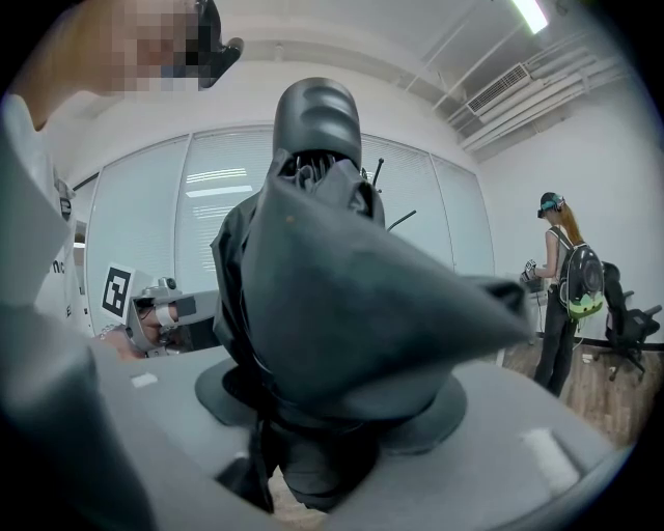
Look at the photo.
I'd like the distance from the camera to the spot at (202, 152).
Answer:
Approximately 3.2 ft.
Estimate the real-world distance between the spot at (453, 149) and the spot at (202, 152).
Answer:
Around 10.4 ft, point to point.
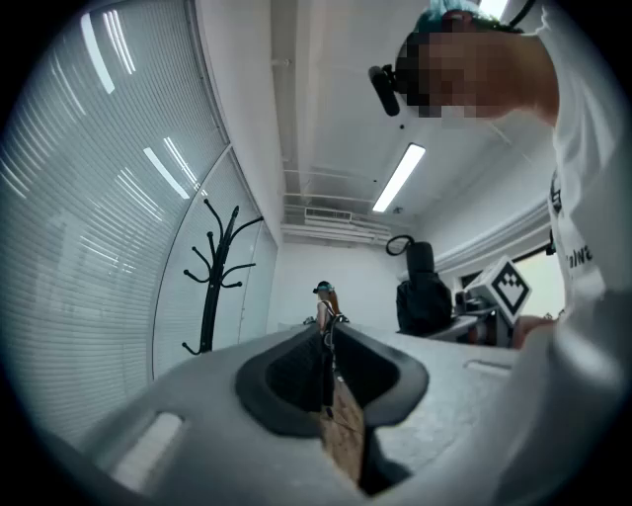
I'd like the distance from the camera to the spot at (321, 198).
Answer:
Approximately 11.5 ft.
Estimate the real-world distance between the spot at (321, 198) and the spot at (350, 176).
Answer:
Around 2.9 ft, point to point.
